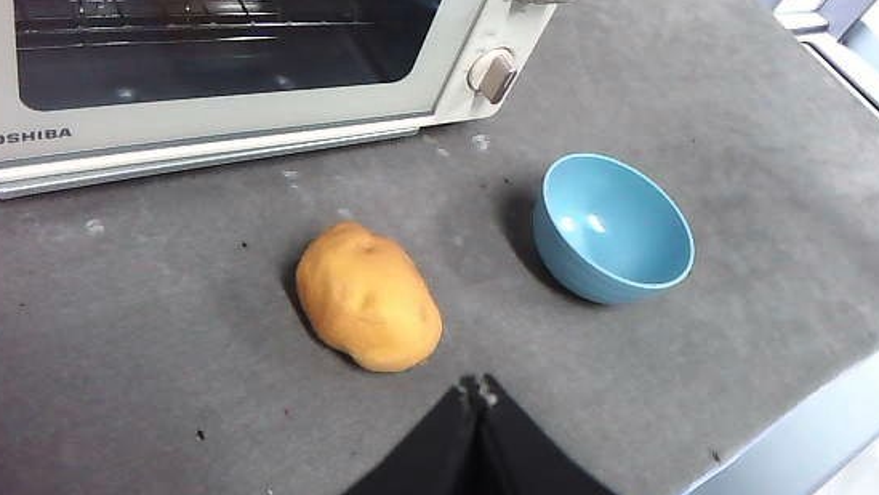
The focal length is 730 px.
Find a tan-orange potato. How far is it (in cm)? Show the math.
Pixel: (370, 295)
Edges: (321, 232), (410, 367)
Span in pixels = √((410 − 321)² + (367 − 232)²) = 162 px
True span ≈ 9.3 cm
Depth = focal length × true span ÷ span in pixels = 730 × 9.3 ÷ 162 = 41.9 cm
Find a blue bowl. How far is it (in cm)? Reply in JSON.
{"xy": [612, 228], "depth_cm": 56.2}
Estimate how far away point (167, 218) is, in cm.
43.0
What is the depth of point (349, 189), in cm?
50.3
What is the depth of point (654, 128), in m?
0.712
